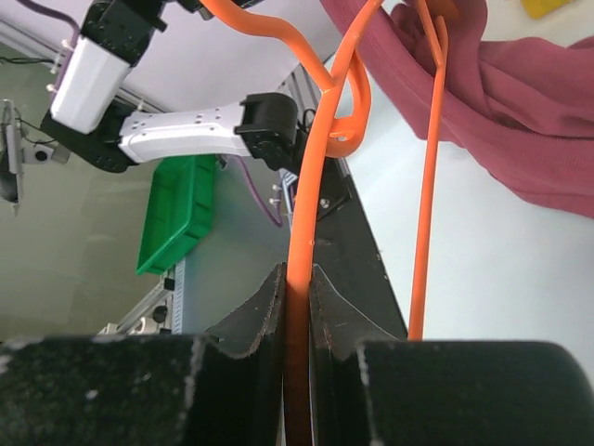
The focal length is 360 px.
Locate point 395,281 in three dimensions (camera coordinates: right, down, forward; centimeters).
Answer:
(10.6, 6.2, 40.5)

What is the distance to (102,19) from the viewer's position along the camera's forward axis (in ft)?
1.125

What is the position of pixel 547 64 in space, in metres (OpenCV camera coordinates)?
(0.207, -0.135, 0.302)

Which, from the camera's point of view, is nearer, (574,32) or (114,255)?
(574,32)

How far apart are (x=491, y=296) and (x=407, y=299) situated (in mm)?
86

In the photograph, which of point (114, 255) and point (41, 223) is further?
point (114, 255)

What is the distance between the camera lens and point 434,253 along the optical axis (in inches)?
15.00

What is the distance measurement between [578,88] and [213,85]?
66.2cm

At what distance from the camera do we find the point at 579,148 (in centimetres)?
25.6

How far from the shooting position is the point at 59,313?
1.445m

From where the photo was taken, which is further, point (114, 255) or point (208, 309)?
point (114, 255)

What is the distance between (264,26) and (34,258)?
1.585 meters

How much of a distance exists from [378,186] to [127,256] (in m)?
1.371

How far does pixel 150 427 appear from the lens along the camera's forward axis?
0.096 ft

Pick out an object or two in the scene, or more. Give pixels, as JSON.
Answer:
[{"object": "hanger", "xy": [306, 233]}]

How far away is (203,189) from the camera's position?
2.720 ft

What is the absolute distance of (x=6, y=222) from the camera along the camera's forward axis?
128.4 centimetres

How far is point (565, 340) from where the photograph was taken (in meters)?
0.272
